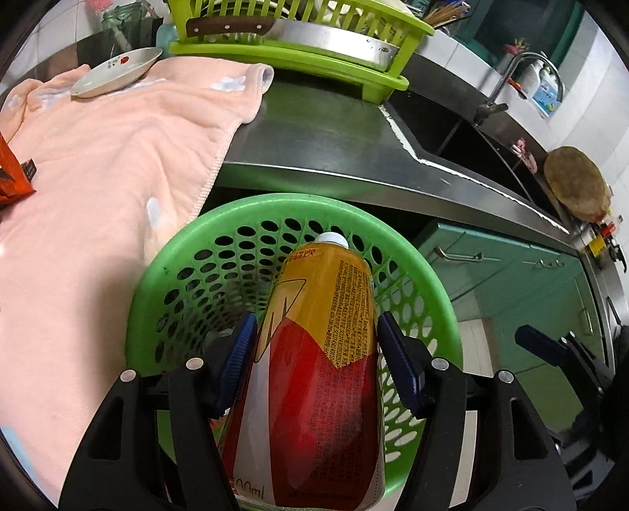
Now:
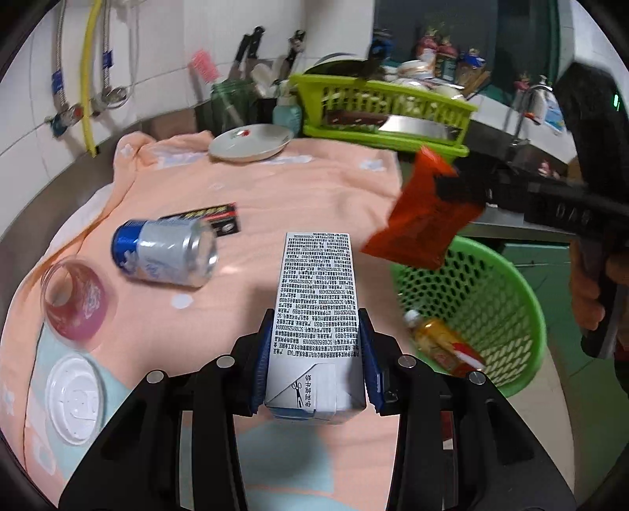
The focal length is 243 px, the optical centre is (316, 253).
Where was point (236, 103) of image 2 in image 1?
[126, 28]
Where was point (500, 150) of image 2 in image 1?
[468, 109]
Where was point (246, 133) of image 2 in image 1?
[124, 60]
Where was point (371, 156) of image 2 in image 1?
[237, 72]
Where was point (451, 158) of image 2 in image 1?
[381, 90]
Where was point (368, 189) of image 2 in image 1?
[185, 116]
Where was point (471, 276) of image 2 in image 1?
hidden
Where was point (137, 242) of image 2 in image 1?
out of view
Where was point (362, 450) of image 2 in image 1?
out of view
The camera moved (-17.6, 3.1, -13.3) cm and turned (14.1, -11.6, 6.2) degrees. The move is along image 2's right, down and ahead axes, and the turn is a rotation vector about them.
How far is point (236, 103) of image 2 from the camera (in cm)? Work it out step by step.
Same point in image 1: (126, 28)
Lens distortion: too large to triangulate
Depth ≈ 51.2 cm
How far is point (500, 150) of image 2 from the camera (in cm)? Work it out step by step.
Same point in image 1: (468, 109)
Lens distortion: too large to triangulate
Depth ≈ 72.1 cm
